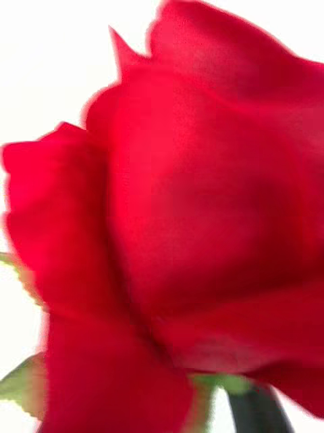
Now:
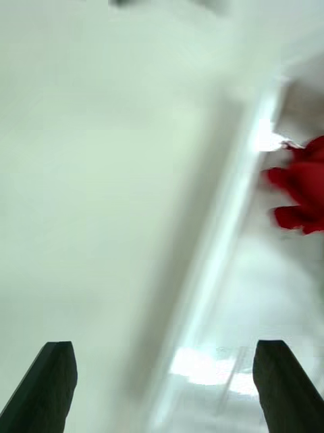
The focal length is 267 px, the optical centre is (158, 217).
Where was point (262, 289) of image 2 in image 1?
out of view
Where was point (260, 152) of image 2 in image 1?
out of view
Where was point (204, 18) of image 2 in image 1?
out of view
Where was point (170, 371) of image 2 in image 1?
out of view
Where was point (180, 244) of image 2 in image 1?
out of view
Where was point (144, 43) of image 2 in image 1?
out of view
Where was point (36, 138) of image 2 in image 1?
out of view
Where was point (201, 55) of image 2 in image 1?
out of view
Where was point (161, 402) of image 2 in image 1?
out of view
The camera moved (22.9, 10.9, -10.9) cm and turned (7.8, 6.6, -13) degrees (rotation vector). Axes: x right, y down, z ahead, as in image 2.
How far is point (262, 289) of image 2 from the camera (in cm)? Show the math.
Same point in image 1: out of view, so can't triangulate
Depth ≈ 23.1 cm
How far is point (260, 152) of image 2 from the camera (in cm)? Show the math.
Same point in image 1: out of view, so can't triangulate
Depth ≈ 22.0 cm
